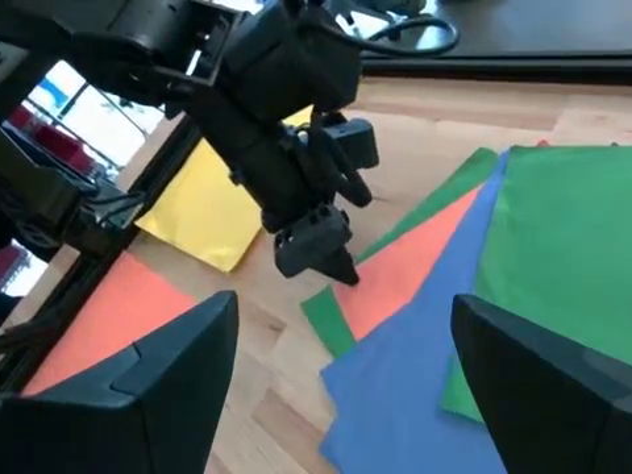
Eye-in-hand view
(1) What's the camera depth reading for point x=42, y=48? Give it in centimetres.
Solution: about 27.1 centimetres
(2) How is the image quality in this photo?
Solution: Well lit but slightly soft
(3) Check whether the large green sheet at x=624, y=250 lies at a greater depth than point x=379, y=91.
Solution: no
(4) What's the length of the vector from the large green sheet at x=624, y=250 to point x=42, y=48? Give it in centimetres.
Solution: about 41.3 centimetres
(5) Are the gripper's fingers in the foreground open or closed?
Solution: The gripper in the foreground is open, with its two dark fingers well apart.
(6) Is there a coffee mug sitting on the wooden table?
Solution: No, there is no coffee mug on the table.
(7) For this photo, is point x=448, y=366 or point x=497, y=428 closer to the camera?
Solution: point x=497, y=428
